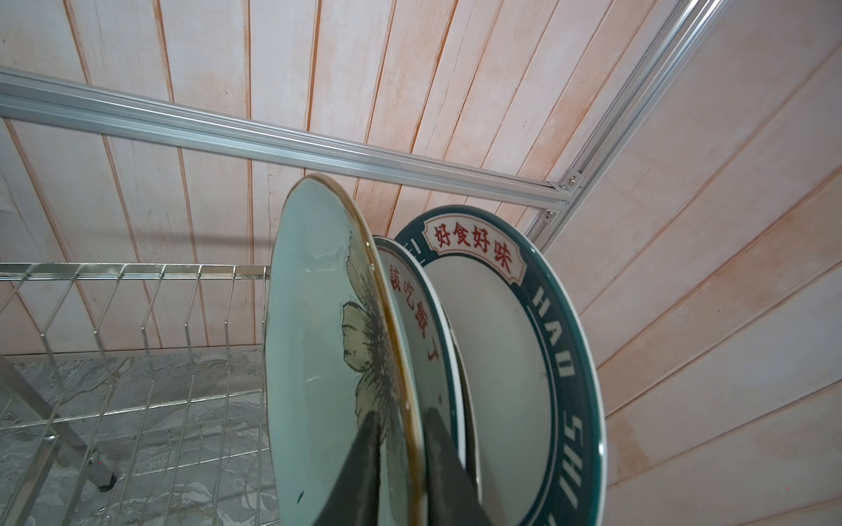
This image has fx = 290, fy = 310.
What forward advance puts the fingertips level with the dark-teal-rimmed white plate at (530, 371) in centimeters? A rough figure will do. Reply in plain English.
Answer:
About 3 centimetres.
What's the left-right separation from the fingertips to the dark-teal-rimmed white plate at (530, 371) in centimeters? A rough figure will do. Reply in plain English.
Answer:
About 6 centimetres right, I think.
